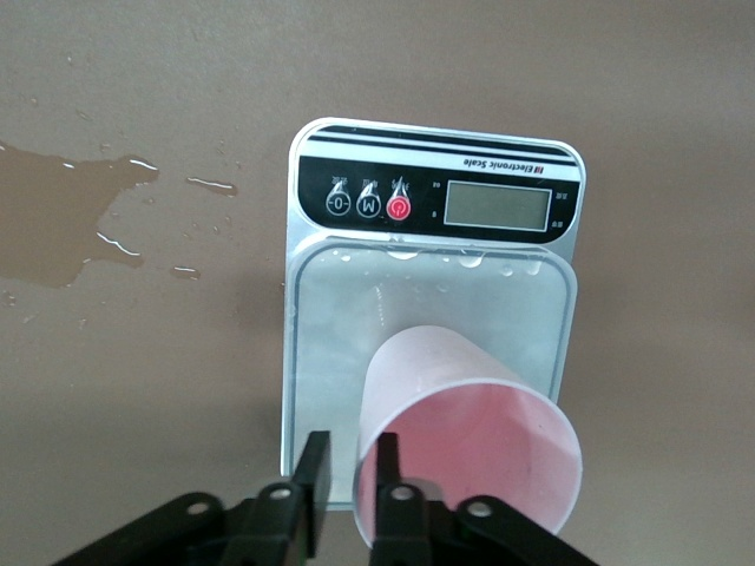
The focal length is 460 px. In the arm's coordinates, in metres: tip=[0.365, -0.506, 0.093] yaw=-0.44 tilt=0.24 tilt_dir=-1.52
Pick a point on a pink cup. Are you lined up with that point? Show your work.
Pink cup: at (480, 433)
Going straight down, the gripper lands at: (352, 460)
Offset right in the image ≈ 0.067 m
Offset up in the image ≈ -0.032 m (measured in the arm's xy plane; from this camera angle, the point appears above the landing spot)
Image right, in the arm's axes = (cos(yaw), sin(yaw)) = (cos(-0.44), sin(-0.44)) = (0.905, -0.426)
Image up, in the arm's axes = (-sin(yaw), cos(yaw)) = (0.426, 0.905)
Move = offset right * image right + offset up * image up = 0.067 * (0.905, -0.426) + (-0.032) * (0.426, 0.905) = (0.047, -0.058) m
New position = tip + move = (0.365, -0.506) + (0.047, -0.058) = (0.412, -0.564) m
Length of the move = sqrt(0.047^2 + (-0.058)^2) = 0.075 m
Lined up (within 0.02 m)? 0.075 >= 0.02, so no
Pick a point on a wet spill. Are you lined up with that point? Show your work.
Wet spill: at (56, 197)
Going straight down, the gripper lands at: (352, 460)
Offset right in the image ≈ -0.137 m
Offset up in the image ≈ 0.089 m
Image right, in the arm's axes = (cos(yaw), sin(yaw)) = (cos(-0.44), sin(-0.44)) = (0.905, -0.426)
Image up, in the arm's axes = (-sin(yaw), cos(yaw)) = (0.426, 0.905)
Move = offset right * image right + offset up * image up = -0.137 * (0.905, -0.426) + 0.089 * (0.426, 0.905) = (-0.086, 0.139) m
New position = tip + move = (0.365, -0.506) + (-0.086, 0.139) = (0.279, -0.367) m
Length of the move = sqrt((-0.086)^2 + 0.139^2) = 0.163 m
Lined up (within 0.02 m)? 0.163 >= 0.02, so no
